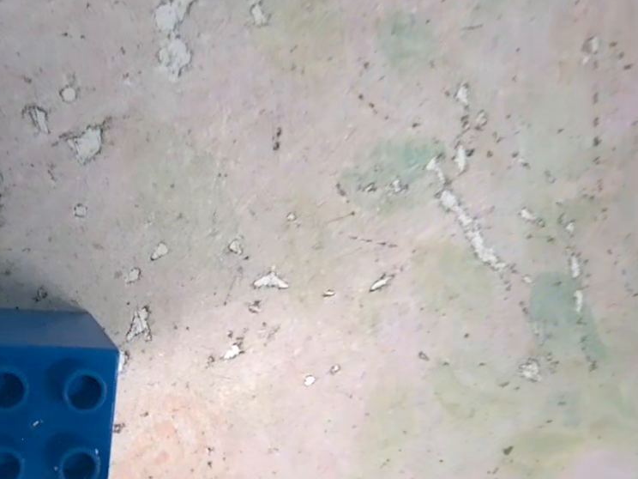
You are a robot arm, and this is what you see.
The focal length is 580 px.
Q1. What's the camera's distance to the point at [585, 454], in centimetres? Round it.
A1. The camera is 25cm from the point at [585, 454].

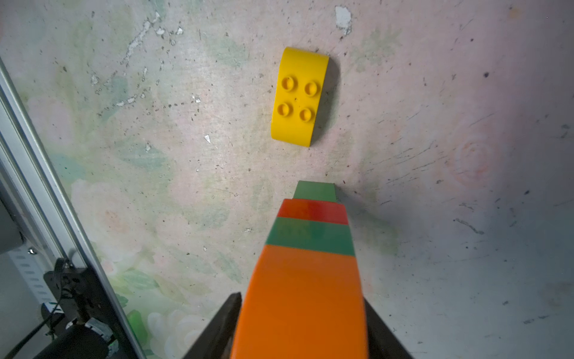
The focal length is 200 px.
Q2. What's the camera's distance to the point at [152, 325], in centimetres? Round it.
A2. The camera is 28cm from the point at [152, 325].

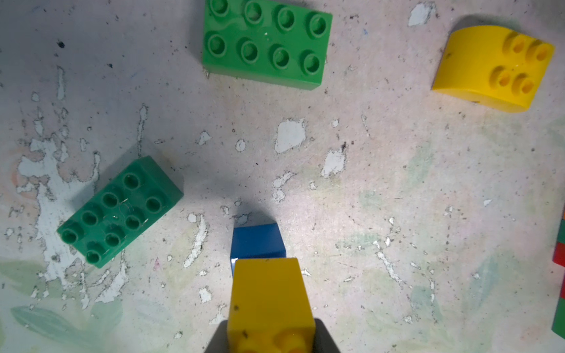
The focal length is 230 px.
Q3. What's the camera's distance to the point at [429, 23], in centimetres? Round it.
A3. The camera is 15cm from the point at [429, 23].

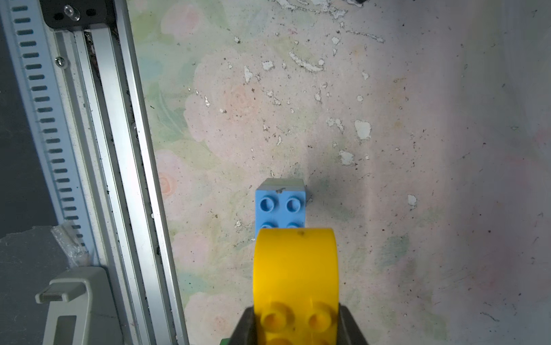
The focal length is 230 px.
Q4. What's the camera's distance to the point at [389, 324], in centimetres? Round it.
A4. The camera is 29cm from the point at [389, 324].

